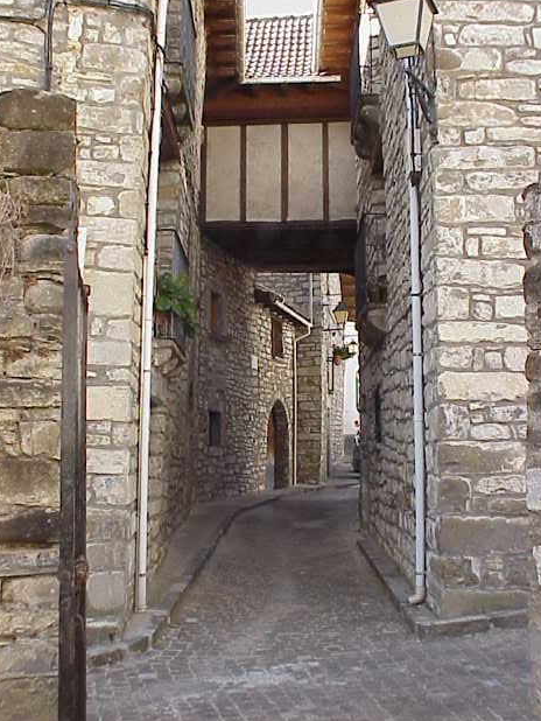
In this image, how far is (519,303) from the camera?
5.90 meters

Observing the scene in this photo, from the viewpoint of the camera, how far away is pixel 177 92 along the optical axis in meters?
7.33

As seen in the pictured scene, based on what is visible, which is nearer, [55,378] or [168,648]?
[55,378]

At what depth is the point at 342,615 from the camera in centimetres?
641

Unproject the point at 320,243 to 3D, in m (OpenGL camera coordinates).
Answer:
(0.79, 1.87, -13.01)

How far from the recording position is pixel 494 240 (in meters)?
5.94

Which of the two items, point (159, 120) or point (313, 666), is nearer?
point (313, 666)

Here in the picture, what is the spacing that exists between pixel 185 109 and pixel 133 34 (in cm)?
171

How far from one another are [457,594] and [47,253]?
13.2 ft

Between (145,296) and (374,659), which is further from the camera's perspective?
(145,296)

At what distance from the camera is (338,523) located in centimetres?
1181

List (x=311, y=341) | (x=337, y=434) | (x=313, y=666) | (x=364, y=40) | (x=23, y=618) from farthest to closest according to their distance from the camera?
(x=337, y=434) → (x=311, y=341) → (x=364, y=40) → (x=313, y=666) → (x=23, y=618)

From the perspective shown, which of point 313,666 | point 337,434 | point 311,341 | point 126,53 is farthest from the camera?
point 337,434

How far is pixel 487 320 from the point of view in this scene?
5886 millimetres

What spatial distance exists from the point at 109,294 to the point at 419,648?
318 centimetres

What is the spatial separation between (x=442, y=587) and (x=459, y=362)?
5.22 ft

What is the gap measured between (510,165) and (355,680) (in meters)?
3.78

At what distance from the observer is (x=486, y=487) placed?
5777 mm

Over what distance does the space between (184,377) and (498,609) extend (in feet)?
17.4

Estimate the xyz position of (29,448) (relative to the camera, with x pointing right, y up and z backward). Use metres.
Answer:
(-0.82, -0.30, -2.77)

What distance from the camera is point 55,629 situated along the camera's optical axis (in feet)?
8.93

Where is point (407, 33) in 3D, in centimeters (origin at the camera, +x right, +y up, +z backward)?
(87, 207, -514)

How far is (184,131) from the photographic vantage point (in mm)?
8440
